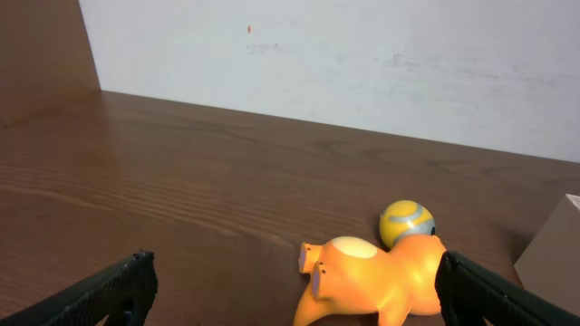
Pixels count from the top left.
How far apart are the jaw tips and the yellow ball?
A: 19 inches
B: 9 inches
B: 9 inches
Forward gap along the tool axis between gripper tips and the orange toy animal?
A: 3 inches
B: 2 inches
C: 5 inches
A: 3 inches
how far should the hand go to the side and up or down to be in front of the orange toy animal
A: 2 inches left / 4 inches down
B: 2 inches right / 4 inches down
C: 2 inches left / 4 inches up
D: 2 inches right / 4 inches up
B: 2 inches right / 4 inches down
